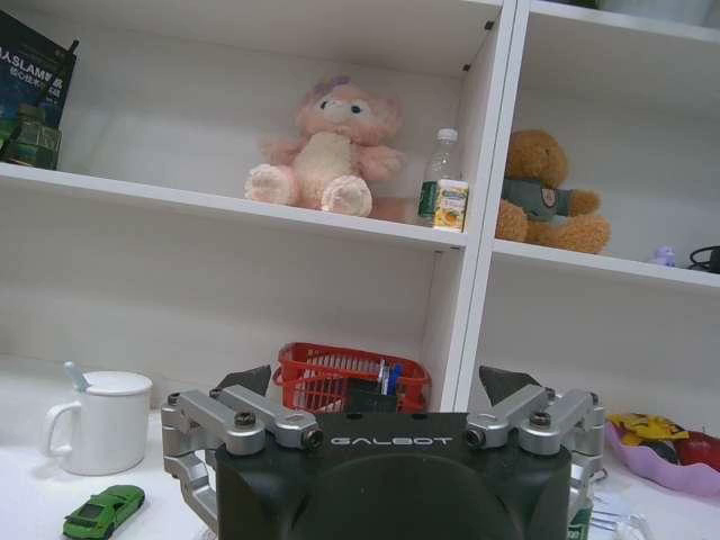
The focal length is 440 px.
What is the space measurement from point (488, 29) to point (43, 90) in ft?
2.475

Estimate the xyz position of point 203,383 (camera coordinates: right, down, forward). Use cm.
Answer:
(-29.9, 21.5, 85.8)

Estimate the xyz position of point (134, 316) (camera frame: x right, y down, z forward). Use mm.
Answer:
(-436, 86, 860)

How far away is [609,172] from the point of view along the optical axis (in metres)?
0.859

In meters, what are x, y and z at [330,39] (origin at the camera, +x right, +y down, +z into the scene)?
(-0.046, -0.412, 0.773)

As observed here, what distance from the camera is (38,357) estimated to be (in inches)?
33.88

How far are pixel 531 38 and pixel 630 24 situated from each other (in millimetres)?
131

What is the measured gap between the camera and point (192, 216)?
853mm

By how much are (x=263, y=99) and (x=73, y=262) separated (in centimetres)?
49.3

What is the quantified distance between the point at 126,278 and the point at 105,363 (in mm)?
175

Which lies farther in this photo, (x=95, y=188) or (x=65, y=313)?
(x=65, y=313)

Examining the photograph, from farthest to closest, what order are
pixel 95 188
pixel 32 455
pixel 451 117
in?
1. pixel 451 117
2. pixel 95 188
3. pixel 32 455

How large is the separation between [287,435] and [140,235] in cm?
85.1

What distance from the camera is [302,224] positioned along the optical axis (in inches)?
26.60

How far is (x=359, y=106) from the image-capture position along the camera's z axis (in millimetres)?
753

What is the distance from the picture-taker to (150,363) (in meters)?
0.861

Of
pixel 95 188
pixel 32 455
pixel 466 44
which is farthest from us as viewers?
pixel 466 44

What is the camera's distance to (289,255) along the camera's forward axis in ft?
2.814

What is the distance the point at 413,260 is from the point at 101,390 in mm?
566

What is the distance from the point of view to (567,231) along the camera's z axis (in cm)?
66.8

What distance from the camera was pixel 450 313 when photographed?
25.91 inches

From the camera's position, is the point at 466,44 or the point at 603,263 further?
the point at 466,44

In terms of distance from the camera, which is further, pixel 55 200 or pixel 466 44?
pixel 55 200
